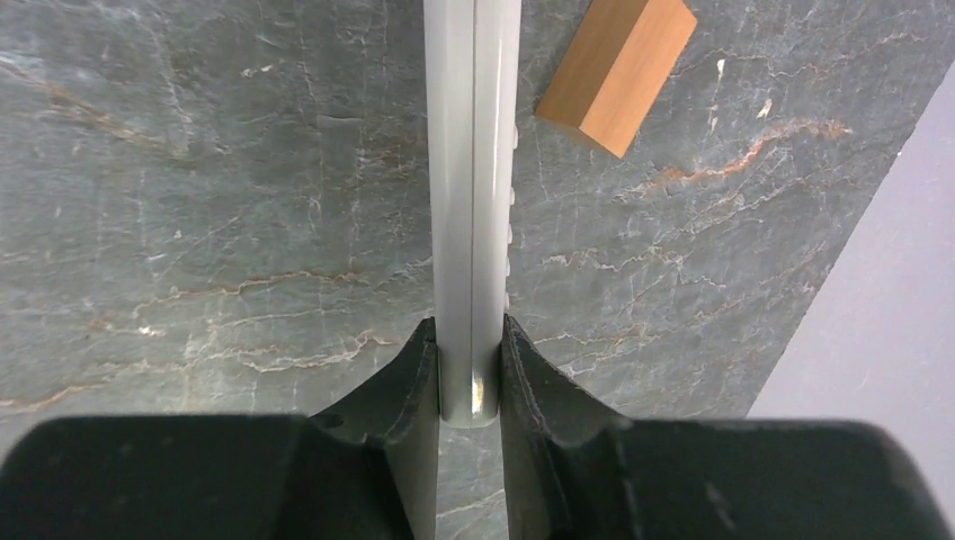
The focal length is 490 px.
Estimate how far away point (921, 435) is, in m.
0.360
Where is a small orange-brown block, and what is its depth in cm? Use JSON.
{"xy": [631, 36], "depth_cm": 14.8}
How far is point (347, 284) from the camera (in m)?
0.160
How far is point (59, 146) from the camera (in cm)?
10.8
